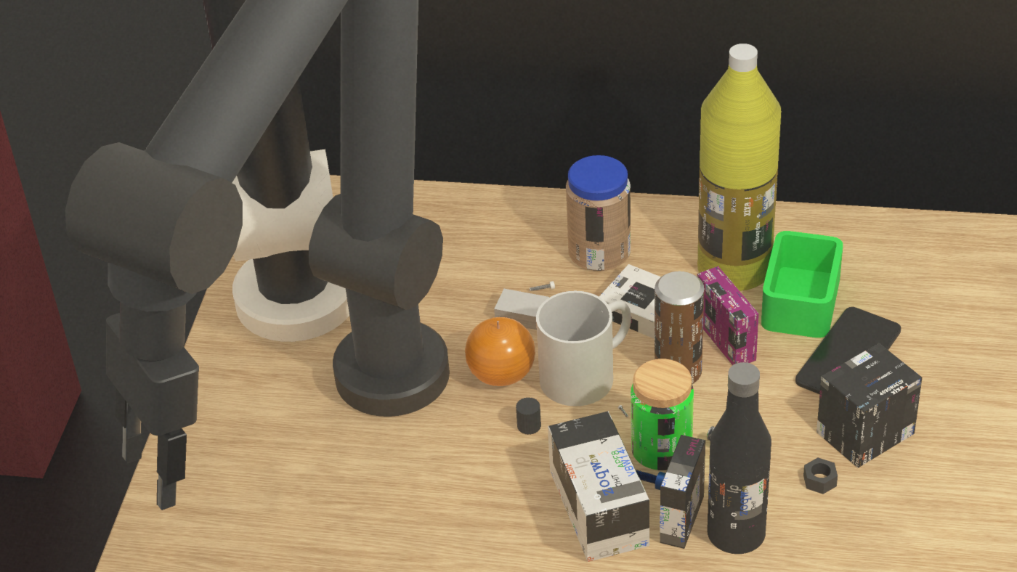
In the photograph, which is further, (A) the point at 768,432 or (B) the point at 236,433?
(B) the point at 236,433

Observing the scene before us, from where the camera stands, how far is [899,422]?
6.546 feet

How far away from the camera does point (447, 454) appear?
2.04 metres

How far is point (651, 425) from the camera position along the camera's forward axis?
6.427 feet

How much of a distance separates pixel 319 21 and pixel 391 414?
1.850 feet

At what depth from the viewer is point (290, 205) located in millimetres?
2082

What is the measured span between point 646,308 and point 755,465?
0.36m

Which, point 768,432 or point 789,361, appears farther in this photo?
point 789,361

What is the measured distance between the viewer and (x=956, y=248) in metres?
2.25

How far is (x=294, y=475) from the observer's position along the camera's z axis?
2031 mm

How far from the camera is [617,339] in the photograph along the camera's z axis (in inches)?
83.41

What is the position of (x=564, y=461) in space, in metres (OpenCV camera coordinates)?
(0.057, 0.179, 1.929)

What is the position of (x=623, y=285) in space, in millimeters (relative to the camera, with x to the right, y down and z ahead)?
(133, 0, 2186)

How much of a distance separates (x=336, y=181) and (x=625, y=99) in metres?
0.40

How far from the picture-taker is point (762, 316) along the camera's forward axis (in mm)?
2155

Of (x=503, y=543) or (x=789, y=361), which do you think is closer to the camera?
(x=503, y=543)

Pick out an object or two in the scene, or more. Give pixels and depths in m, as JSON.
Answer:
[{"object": "jar", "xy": [598, 213], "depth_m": 2.179}, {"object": "mug", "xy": [580, 361], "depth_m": 2.039}]

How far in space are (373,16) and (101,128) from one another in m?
2.36
